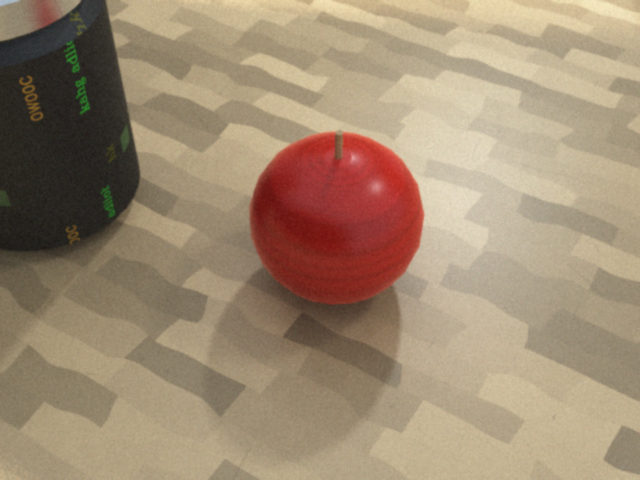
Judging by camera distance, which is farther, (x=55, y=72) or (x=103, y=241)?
(x=103, y=241)

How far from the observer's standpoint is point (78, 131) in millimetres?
280

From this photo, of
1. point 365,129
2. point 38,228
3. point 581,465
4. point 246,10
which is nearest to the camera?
point 581,465

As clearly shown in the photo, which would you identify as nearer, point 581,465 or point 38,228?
point 581,465

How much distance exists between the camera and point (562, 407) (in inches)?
10.57

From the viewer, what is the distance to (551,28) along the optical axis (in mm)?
423

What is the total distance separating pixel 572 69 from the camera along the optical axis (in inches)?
15.69

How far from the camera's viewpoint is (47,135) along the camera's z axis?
0.894 ft

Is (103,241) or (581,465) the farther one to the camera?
(103,241)

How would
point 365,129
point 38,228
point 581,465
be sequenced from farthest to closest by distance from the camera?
point 365,129 > point 38,228 > point 581,465

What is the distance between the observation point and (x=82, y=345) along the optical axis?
28.4cm

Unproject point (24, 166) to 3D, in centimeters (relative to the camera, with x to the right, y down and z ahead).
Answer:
(-10.0, -2.5, 27.7)

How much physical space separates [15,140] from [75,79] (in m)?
0.028

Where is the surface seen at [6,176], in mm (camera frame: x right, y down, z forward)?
(-106, -22, 278)

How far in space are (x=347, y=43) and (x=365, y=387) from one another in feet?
0.666

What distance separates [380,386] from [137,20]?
0.250 metres

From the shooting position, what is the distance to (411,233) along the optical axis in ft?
0.888

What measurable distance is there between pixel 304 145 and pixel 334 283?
48mm

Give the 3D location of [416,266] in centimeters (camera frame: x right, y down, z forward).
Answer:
(3.6, 1.0, 31.0)

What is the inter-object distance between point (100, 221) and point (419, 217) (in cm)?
12.2

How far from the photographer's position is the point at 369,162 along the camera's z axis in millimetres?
268

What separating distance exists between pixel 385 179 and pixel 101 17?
10.9 cm

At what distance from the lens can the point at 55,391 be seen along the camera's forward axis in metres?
0.271
